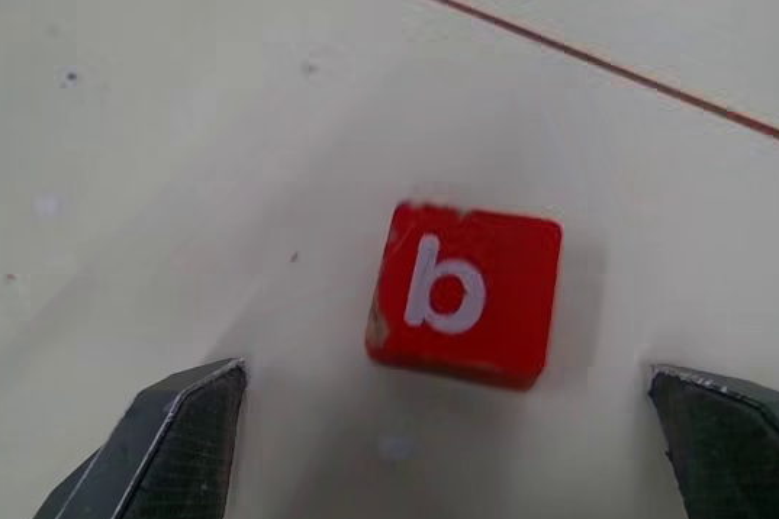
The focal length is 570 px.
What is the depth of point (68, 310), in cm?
11.3
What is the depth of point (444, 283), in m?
0.099
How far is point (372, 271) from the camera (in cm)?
11.2
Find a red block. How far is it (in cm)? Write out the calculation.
Pixel: (466, 279)
Edge pixels: (378, 275), (551, 307)
Size in pixels = √((551 - 378)² + (307 - 275)²) = 176 px
Actual size ≈ 3.0 cm
Depth = focal length × actual size / size in pixels = 570 × 3.0 / 176 = 9.7 cm
